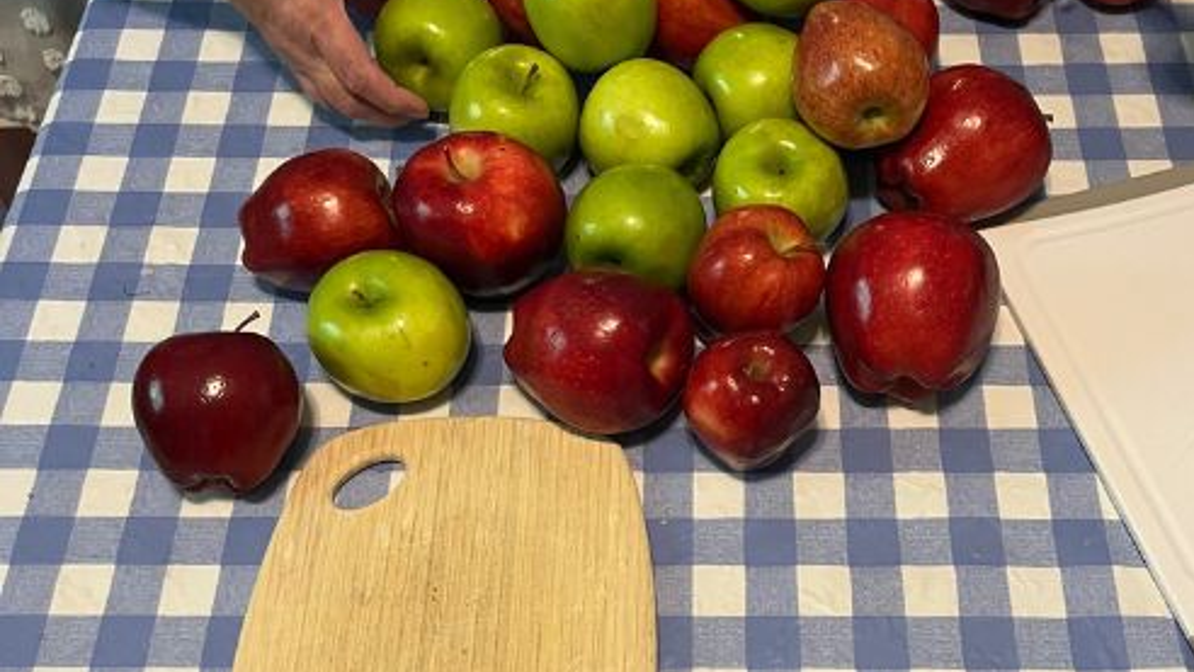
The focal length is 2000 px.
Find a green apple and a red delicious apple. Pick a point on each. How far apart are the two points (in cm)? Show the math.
Green apple: pixel (389, 326), depth: about 92.1 cm
Red delicious apple: pixel (600, 350), depth: about 90.4 cm
Gap across the image: about 9.9 cm
Depth gap = 92.1 - 90.4 = 1.7 cm
Straight-line distance = sqrt(gap across the image^2 + depth gap^2) = sqrt(9.9^2 + 1.7^2) = 10.0 cm
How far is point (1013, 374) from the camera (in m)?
0.973
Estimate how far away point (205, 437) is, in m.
0.892
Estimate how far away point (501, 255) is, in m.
0.960
